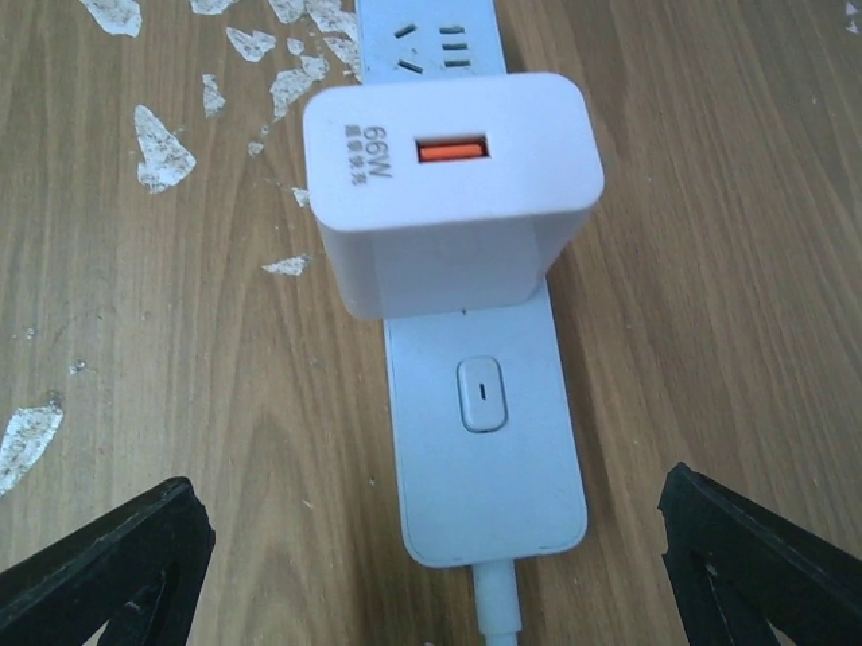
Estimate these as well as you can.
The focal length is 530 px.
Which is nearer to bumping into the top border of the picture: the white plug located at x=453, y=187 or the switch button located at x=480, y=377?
The white plug.
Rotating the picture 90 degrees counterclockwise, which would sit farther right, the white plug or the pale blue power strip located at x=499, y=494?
The pale blue power strip.
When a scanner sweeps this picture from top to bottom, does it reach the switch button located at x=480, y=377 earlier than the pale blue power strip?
Yes.
